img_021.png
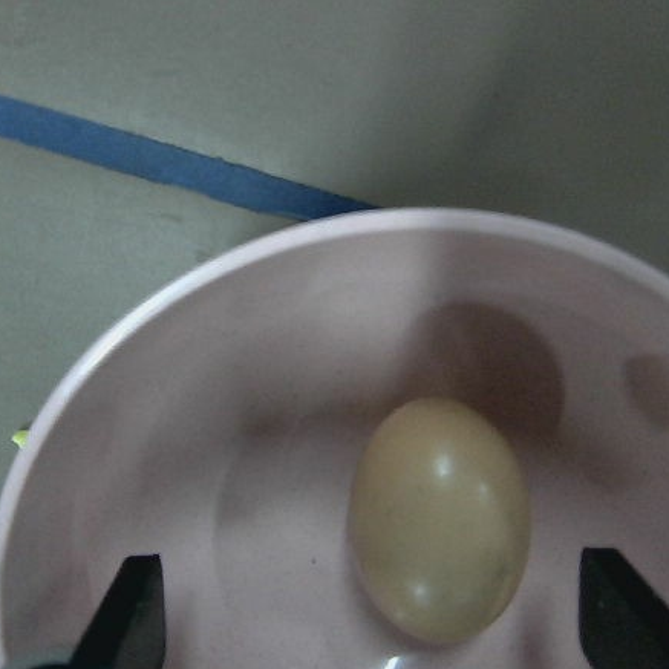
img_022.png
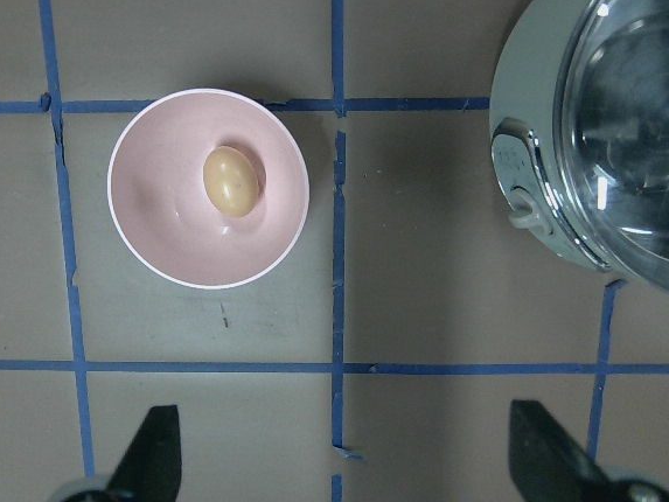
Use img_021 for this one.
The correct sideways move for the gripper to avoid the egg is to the left.
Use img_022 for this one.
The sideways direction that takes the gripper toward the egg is left.
